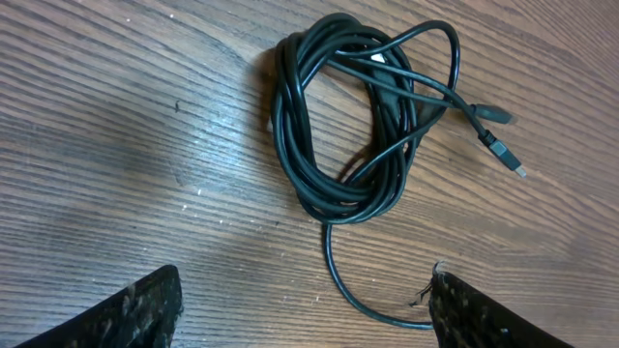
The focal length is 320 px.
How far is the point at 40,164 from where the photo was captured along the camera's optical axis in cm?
13.6

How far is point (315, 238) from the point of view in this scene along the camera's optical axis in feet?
0.635

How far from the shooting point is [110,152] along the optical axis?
0.146 metres

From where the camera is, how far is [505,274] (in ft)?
0.896

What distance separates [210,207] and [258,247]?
0.036 m

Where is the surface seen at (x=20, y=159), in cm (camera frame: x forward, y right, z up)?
(13.3, -12.4, 0.7)

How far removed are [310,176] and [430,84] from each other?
93 millimetres

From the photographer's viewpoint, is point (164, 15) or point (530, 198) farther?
point (530, 198)

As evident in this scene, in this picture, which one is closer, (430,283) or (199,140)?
(199,140)

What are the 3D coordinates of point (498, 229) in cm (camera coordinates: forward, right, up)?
(26.5, 16.0, -4.7)

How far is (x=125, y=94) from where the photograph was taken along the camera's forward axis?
5.80 inches

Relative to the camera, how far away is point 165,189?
0.515 feet

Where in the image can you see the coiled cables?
(328, 145)

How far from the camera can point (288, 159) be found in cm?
15.3

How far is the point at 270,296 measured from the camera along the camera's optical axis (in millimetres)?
183

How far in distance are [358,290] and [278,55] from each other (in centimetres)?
15.4

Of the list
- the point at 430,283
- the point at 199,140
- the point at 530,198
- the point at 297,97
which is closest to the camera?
the point at 297,97

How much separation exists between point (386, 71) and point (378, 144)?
0.158 ft
